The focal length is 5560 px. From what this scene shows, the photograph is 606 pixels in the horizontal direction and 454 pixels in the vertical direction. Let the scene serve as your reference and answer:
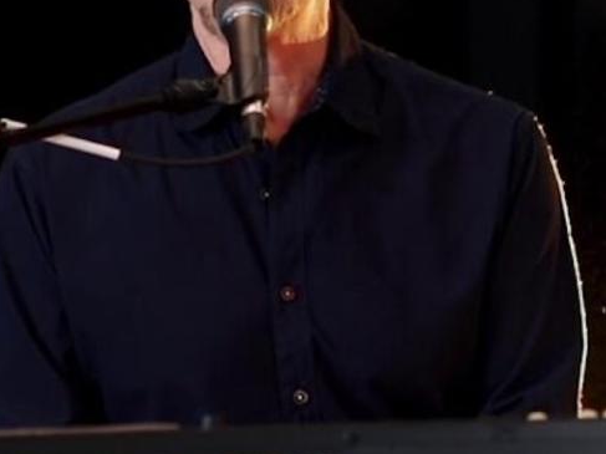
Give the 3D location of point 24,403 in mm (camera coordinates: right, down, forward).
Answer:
(-381, 241, 7592)

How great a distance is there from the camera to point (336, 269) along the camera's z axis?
7658mm

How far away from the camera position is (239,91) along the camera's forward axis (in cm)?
566

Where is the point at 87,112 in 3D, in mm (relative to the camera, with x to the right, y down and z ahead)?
(-221, -118, 5708)

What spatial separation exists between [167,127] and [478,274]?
66 cm

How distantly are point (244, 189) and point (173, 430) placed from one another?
2.35 meters

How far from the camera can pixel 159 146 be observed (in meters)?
8.06

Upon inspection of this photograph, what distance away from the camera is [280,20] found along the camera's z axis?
24.9ft

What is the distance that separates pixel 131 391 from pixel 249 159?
431mm

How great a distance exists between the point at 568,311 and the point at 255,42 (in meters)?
1.98

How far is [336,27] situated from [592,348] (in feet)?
6.52

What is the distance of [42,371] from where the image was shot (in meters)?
7.64

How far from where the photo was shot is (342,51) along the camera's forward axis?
794 cm

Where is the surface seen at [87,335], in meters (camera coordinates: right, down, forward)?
(-0.30, 0.15, 7.67)

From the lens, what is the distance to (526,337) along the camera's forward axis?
25.0 ft

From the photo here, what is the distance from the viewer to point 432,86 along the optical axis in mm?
8095

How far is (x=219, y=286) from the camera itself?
25.1 feet
